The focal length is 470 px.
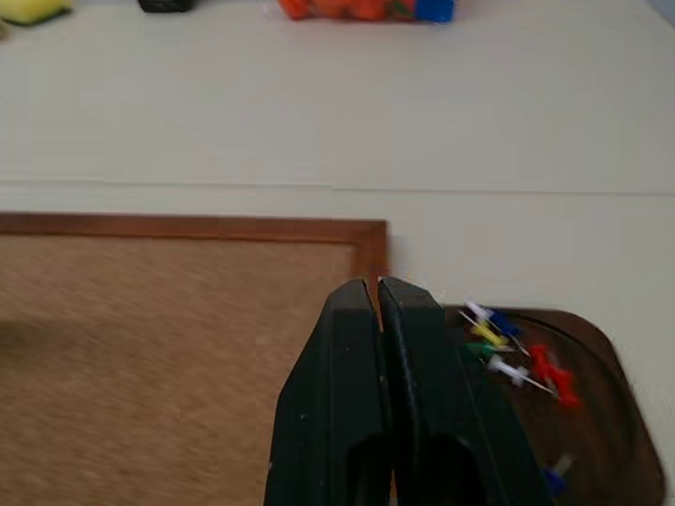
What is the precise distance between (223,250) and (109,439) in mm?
107

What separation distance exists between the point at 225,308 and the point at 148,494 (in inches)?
3.35

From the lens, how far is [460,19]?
0.52 m

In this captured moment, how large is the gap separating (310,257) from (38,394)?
0.447 feet

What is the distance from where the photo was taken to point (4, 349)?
204 mm

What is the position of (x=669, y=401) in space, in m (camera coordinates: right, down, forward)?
(0.134, 0.060, 0.188)

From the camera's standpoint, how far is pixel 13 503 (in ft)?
0.52

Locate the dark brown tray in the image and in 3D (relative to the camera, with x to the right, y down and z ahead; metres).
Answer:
(615, 466), at (0.100, 0.077, 0.167)

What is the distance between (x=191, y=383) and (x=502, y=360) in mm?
129

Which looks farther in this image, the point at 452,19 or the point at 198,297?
the point at 452,19

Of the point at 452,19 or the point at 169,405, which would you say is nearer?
the point at 169,405

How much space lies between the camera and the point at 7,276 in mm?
237

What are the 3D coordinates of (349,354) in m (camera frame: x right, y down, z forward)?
(0.002, 0.015, 0.068)

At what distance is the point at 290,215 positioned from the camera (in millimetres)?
279

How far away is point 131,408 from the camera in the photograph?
183mm

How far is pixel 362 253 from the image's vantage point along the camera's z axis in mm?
243

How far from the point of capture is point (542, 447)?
16.9 cm

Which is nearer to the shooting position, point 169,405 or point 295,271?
point 169,405
